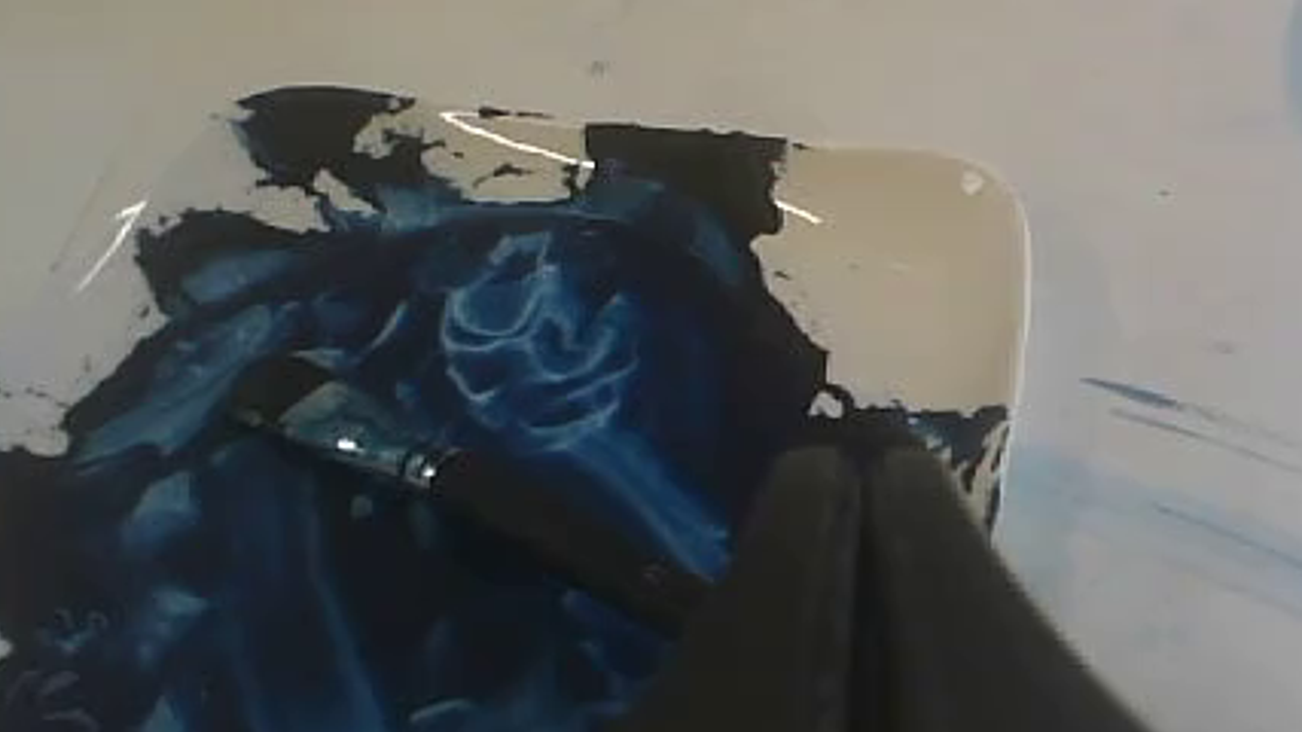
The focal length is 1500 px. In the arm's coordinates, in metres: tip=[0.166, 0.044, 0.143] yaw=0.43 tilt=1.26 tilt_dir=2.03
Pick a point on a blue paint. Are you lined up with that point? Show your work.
Blue paint: at (230, 693)
Going straight down, the gripper lands: below the image
Gap right in the image ≈ -0.128 m
Gap up in the image ≈ 0.093 m
Image right, in the arm's axes = (cos(yaw), sin(yaw)) = (cos(0.43), sin(0.43)) = (0.909, 0.417)
Image up, in the arm's axes = (-sin(yaw), cos(yaw)) = (-0.417, 0.909)
Move = gap right × image right + gap up × image up = -0.128 × (0.909, 0.417) + 0.093 × (-0.417, 0.909) = (-0.155, 0.031) m
Goal = tip + move = (0.166, 0.044) + (-0.155, 0.031) = (0.011, 0.075) m
Length of the move = √((-0.155)² + 0.031²) = 0.158 m
Lined up (within 0.02 m)? 0.158 ≥ 0.02, so no
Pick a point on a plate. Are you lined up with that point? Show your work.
Plate: at (986, 300)
Going straight down, the gripper lands: below the image
Gap right in the image ≈ 0.024 m
Gap up in the image ≈ 0.170 m
Image right, in the arm's axes = (cos(yaw), sin(yaw)) = (cos(0.43), sin(0.43)) = (0.909, 0.417)
Image up, in the arm's axes = (-sin(yaw), cos(yaw)) = (-0.417, 0.909)
Move = gap right × image right + gap up × image up = 0.024 × (0.909, 0.417) + 0.170 × (-0.417, 0.909) = (-0.049, 0.165) m
Goal = tip + move = (0.166, 0.044) + (-0.049, 0.165) = (0.117, 0.209) m
Length of the move = √((-0.049)² + 0.165²) = 0.172 m
Lined up (within 0.02 m)? 0.172 ≥ 0.02, so no
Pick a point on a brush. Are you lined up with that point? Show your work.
Brush: at (486, 483)
Going straight down, the gripper lands: below the image
Gap right in the image ≈ -0.084 m
Gap up in the image ≈ 0.134 m
Image right, in the arm's axes = (cos(yaw), sin(yaw)) = (cos(0.43), sin(0.43)) = (0.909, 0.417)
Image up, in the arm's axes = (-sin(yaw), cos(yaw)) = (-0.417, 0.909)
Move = gap right × image right + gap up × image up = -0.084 × (0.909, 0.417) + 0.134 × (-0.417, 0.909) = (-0.132, 0.087) m
Goal = tip + move = (0.166, 0.044) + (-0.132, 0.087) = (0.034, 0.131) m
Length of the move = √((-0.132)² + 0.087²) = 0.158 m
Lined up (within 0.02 m)? 0.158 ≥ 0.02, so no
